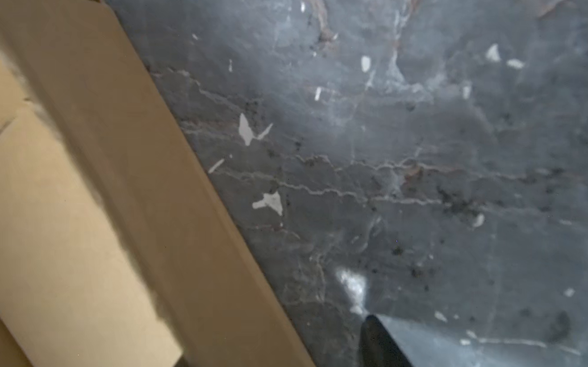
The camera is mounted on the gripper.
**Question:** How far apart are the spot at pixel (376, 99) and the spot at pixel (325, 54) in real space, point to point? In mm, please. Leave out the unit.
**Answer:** 19

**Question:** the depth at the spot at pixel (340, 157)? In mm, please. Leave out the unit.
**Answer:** 93

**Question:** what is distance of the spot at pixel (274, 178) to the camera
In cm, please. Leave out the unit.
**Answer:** 10.1

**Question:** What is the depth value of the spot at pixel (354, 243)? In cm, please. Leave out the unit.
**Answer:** 10.1

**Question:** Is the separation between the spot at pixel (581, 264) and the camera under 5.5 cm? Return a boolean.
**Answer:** False

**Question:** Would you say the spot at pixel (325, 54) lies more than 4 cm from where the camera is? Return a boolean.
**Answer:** True

